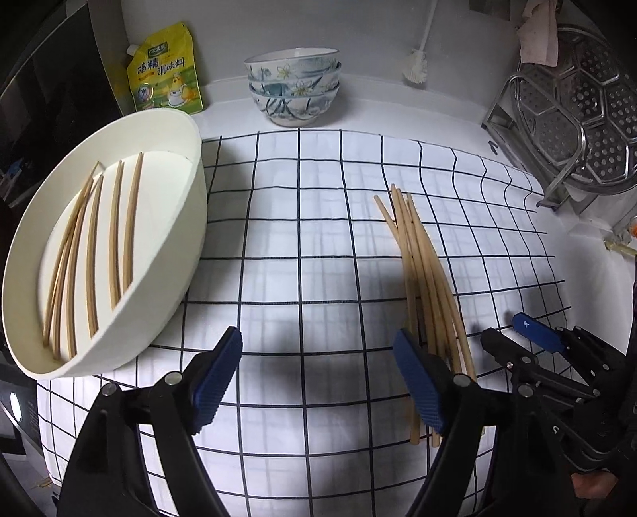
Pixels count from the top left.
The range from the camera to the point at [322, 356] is 172 mm.
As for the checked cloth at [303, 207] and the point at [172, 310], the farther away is the checked cloth at [303, 207].
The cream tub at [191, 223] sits 147 mm from the camera.
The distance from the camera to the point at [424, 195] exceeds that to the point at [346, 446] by 107 mm.
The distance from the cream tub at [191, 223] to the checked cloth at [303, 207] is 111 mm.
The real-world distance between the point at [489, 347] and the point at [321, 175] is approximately 227 mm.
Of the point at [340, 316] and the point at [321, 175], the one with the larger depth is the point at [321, 175].
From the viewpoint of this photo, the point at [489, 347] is 143 mm away.
